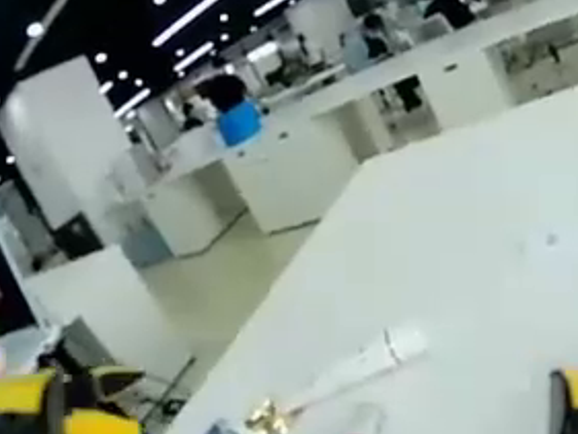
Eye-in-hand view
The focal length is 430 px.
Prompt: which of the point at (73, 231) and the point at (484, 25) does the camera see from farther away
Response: the point at (73, 231)

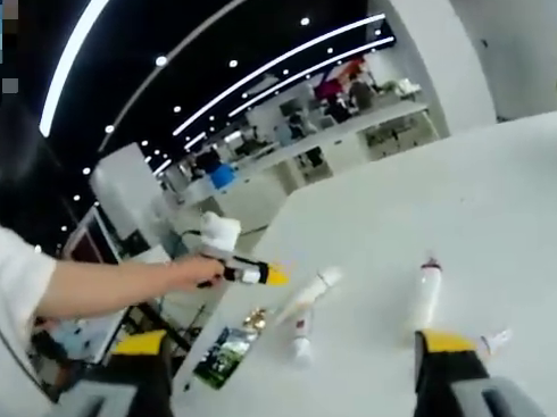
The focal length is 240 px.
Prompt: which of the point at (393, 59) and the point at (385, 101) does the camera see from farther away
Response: the point at (393, 59)

